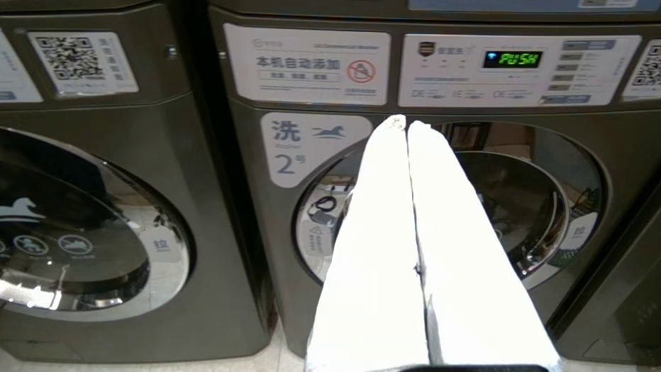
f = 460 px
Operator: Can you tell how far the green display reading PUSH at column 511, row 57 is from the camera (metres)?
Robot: It's about 0.535 metres away.
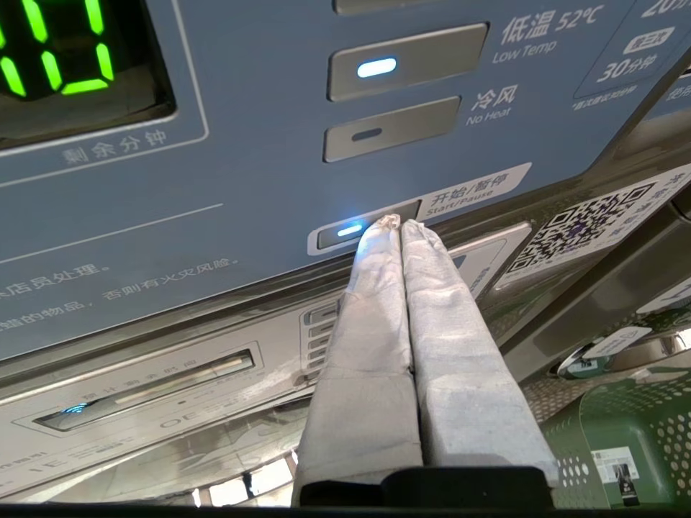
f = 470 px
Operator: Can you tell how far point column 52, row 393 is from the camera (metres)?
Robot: It's about 0.153 metres away.
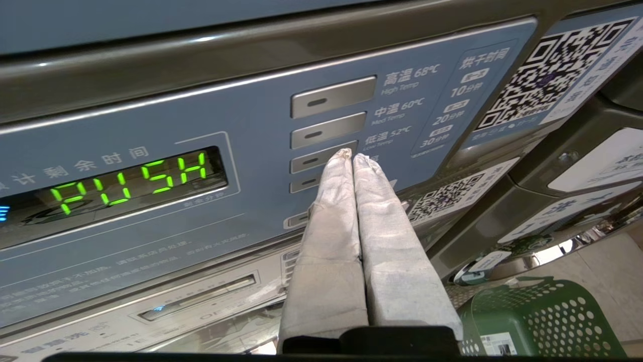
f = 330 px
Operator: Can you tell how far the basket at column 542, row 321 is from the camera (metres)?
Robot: It's about 0.939 metres away.
